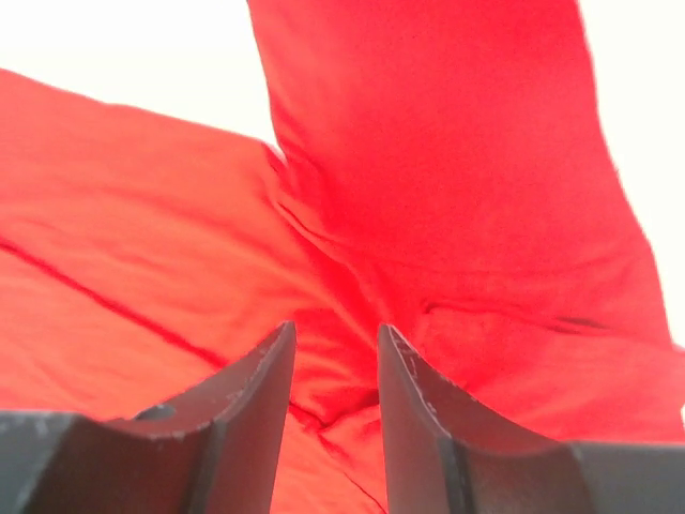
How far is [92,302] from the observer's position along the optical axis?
32.3 cm

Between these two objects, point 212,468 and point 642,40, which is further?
point 642,40

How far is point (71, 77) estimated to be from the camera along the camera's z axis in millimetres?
272

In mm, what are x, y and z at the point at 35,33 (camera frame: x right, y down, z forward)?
(-202, -159, 270)

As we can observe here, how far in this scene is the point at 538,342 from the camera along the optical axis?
24.9cm

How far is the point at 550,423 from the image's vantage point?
0.868ft

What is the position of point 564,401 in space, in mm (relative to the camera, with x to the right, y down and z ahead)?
(139, 79, 259)

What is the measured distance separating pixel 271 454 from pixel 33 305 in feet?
1.061

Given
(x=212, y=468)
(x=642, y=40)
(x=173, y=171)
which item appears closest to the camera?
(x=212, y=468)

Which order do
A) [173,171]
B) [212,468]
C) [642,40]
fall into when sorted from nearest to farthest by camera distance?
[212,468] < [642,40] < [173,171]

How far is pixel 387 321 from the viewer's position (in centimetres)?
26.3

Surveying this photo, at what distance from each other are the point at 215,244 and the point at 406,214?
131 mm

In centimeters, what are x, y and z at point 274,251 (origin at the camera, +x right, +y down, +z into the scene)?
(-4.4, -1.4, 27.1)

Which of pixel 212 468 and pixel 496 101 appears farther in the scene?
pixel 496 101

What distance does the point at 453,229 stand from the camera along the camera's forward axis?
23.7cm

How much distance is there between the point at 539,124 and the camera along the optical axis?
213 millimetres

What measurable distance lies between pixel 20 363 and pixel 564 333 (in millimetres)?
429

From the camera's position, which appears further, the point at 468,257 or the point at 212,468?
the point at 468,257

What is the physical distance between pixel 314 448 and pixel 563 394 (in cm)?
17.7

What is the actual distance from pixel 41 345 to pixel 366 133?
32.5cm

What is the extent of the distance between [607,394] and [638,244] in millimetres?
94

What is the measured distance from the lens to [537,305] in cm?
24.4

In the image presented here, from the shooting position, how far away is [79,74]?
270 mm
